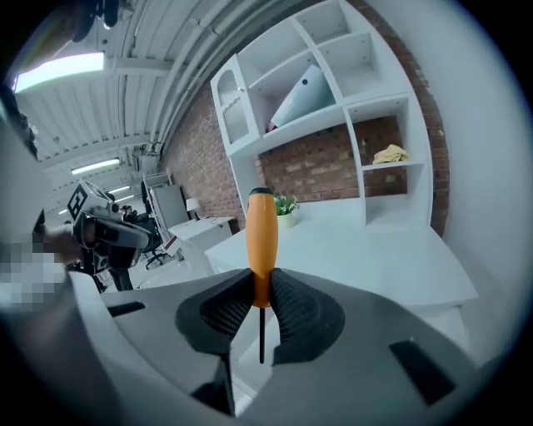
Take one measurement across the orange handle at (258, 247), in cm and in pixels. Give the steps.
True size: about 2.4 cm
Endpoints: (247, 247), (276, 247)
Size in the image = 276 - 247 = 29 px
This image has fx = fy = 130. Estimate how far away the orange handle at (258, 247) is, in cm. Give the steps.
Depth = focal length * true size / size in the image = 130 * 2.4 / 29 = 10.8 cm
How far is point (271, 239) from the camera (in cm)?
10.0
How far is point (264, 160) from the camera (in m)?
1.001
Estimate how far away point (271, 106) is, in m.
0.702
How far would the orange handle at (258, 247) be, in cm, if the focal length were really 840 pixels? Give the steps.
Depth = focal length * true size / size in the image = 840 * 2.4 / 29 = 69.5 cm
